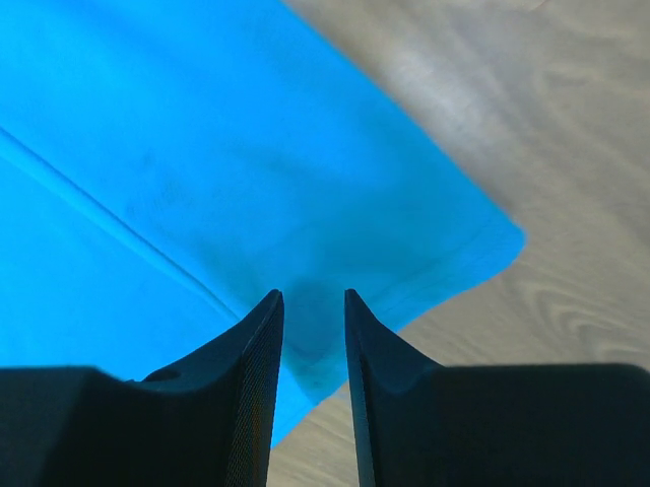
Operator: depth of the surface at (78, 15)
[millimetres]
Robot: 133
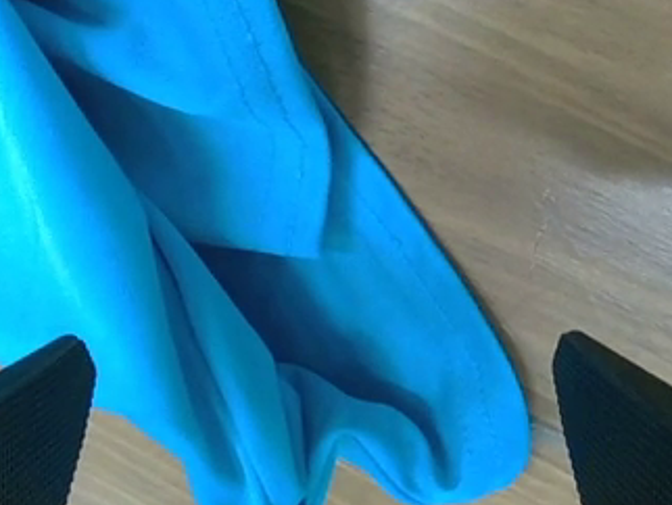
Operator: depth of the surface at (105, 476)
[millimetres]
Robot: 309
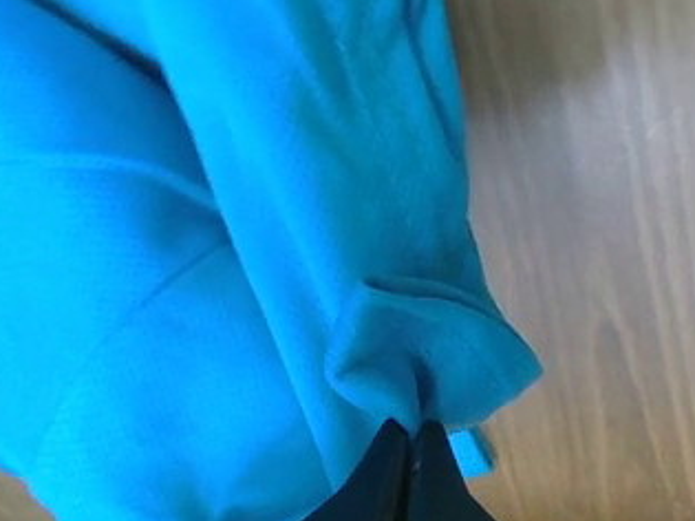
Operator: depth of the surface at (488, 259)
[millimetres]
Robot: 230
